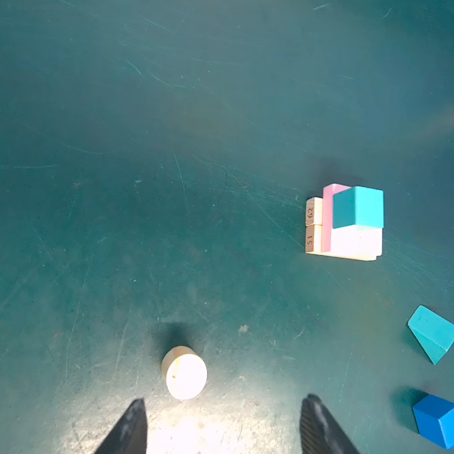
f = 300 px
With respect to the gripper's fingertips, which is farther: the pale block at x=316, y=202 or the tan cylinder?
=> pale block
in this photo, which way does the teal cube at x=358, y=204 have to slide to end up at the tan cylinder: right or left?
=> left
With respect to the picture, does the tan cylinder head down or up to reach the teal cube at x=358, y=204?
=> up
